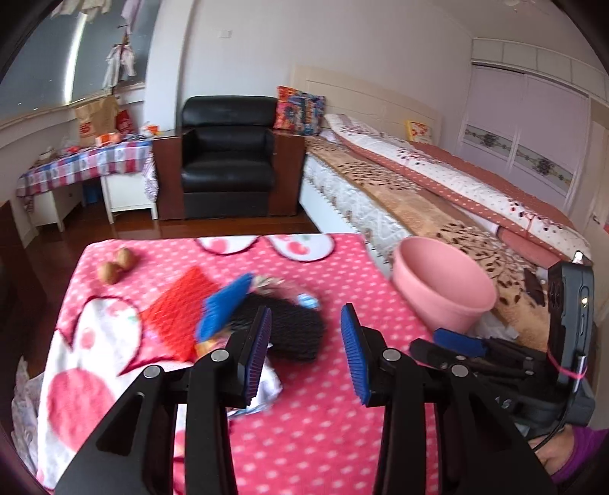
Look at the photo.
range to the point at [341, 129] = 142.1 cm
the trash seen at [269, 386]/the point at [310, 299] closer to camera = the trash seen at [269, 386]
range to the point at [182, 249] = 34.1 cm
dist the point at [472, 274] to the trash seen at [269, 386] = 46.3 cm
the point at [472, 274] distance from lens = 40.8 cm
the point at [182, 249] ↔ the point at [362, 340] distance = 33.7 cm
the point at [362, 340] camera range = 8.9 cm
